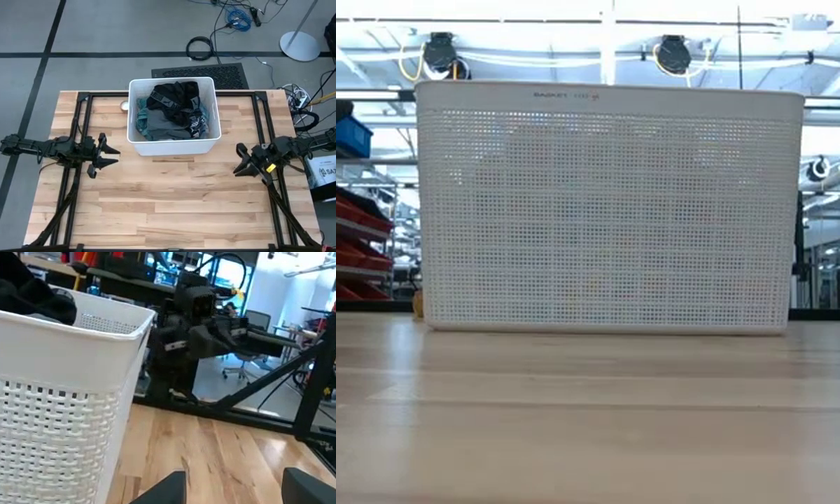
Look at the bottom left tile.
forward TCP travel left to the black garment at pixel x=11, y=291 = 18 centimetres
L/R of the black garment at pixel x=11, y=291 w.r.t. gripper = Left
